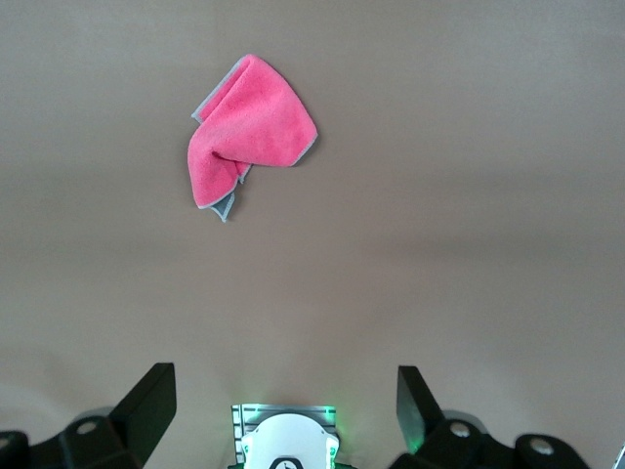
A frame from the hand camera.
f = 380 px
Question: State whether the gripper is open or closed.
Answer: It is open.

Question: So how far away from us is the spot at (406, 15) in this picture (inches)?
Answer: 18.3 inches

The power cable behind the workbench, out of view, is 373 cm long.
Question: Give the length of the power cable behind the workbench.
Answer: 373 cm

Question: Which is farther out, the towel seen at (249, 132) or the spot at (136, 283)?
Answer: the spot at (136, 283)

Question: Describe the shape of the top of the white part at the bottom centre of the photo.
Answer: It is rounded, like a dome.

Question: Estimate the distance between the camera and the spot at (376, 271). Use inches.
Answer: 23.5 inches

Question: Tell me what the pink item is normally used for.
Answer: Wiping and cleaning

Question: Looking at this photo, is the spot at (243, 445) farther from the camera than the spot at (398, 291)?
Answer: yes

